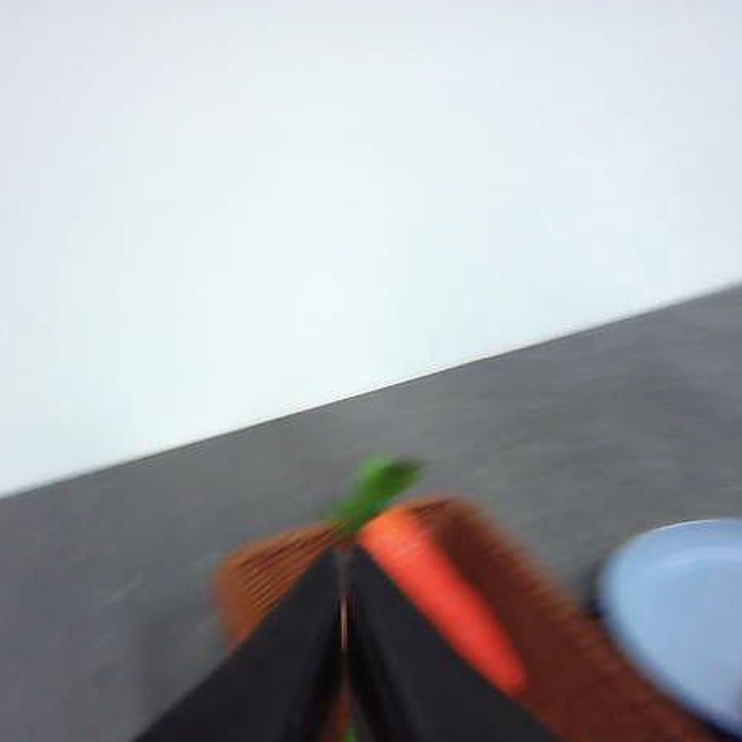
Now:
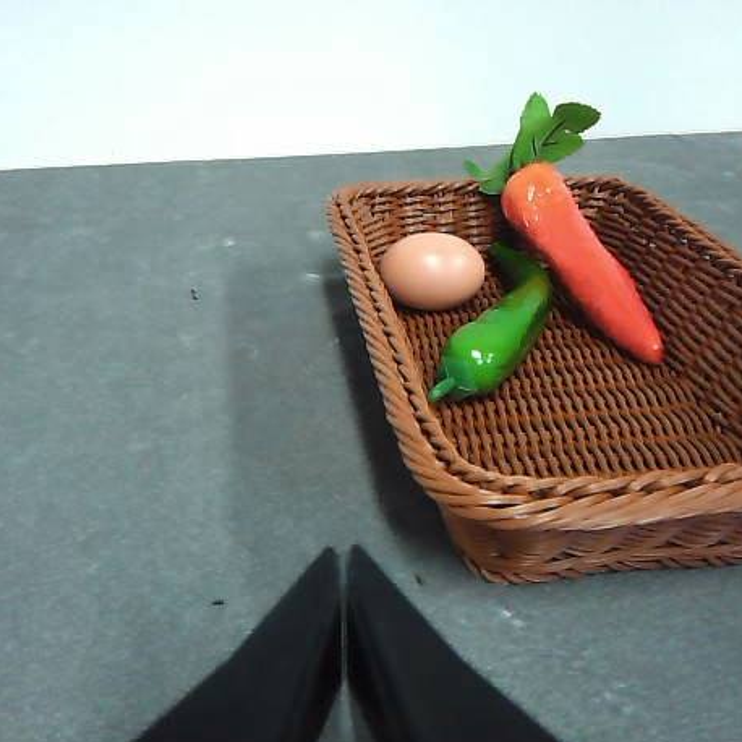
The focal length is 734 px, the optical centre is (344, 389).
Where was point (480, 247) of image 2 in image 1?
hidden
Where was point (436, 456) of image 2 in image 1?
out of view
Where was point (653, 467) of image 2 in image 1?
out of view
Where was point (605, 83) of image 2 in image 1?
[422, 335]
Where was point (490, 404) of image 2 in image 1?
out of view
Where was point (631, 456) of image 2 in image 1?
out of view
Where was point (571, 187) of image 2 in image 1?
[409, 514]
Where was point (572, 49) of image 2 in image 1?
[389, 317]
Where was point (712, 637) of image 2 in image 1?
out of view
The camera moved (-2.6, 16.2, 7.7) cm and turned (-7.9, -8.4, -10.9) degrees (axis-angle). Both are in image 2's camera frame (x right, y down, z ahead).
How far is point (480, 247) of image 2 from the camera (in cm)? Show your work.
In image 1: hidden, so can't triangulate
Depth ≈ 47.5 cm
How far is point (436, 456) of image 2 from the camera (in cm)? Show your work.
In image 1: out of view, so can't triangulate
Depth ≈ 23.4 cm
